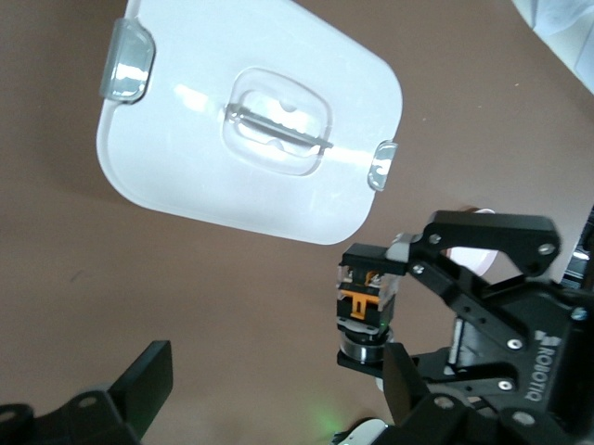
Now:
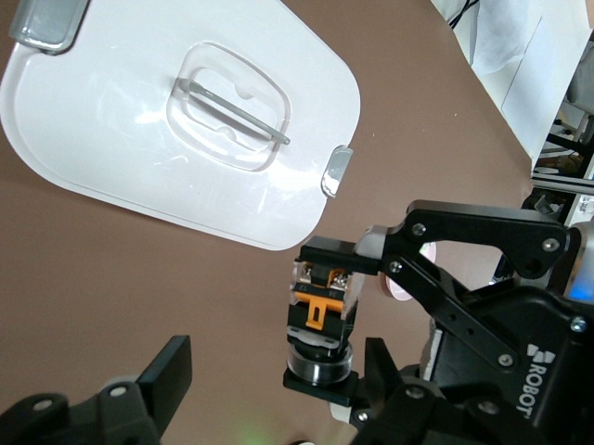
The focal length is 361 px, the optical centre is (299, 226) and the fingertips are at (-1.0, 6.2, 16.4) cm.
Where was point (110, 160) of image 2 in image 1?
[180, 181]
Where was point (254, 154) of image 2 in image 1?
[302, 160]
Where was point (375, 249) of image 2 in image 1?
[402, 255]
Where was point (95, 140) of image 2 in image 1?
[167, 166]
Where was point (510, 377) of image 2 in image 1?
[522, 358]
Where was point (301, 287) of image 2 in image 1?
[345, 286]
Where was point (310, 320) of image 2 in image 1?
[354, 312]
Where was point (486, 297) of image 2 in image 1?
[500, 291]
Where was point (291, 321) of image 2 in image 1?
[340, 312]
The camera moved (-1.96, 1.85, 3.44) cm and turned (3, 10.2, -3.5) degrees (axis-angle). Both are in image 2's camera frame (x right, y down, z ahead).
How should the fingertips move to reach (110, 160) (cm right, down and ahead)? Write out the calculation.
Match in image 1: (180, 181)
Lens distortion: small
Without the rotation = (180, 181) rotated by (-3, -10.2, 3.5) degrees = (107, 188)
Parallax in y = 188 - 160 = 28 px
Pixels from centre = 188 - 226 = -38 px
Depth = (focal length * move down - pixels from centre * move ahead) / parallax = (361 * 1.85 - (-38) * 3.44) / 28 = (667.85 - (-130.72)) / 28 = 798.57 / 28 = 28.5 cm
Right of the camera: about -15.1 cm
Down from the camera: about -5.2 cm
Offset = (right, down, depth) - fingertips = (-15.1, -5.2, 28.5) - (-1.0, 6.2, 16.4) = (-14.1, -11.4, 12.1) cm
Between the fingers? no
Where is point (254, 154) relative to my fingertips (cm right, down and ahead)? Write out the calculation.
Match in image 1: (302, 160)
Lens distortion: small
Without the rotation = (302, 160) rotated by (-3, -10.2, 3.5) degrees = (241, 177)
Parallax in y = 177 - 154 = 23 px
Pixels from centre = 177 - 226 = -49 px
Depth = (focal length * move down - pixels from centre * move ahead) / parallax = (361 * 1.85 - (-49) * 3.44) / 23 = (667.85 - (-168.56)) / 23 = 836.41 / 23 = 36.4 cm
Right of the camera = (x - centre x) * depth / focal length = (254 - 299) * 36.4 / 361 = -4.5 cm
Down from the camera = (y - centre y) * depth / focal length = (154 - 226) * 36.4 / 361 = -7.3 cm
Offset = (right, down, depth) - fingertips = (-4.5, -7.3, 36.4) - (-1.0, 6.2, 16.4) = (-3.5, -13.5, 20.0) cm
Between the fingers? no
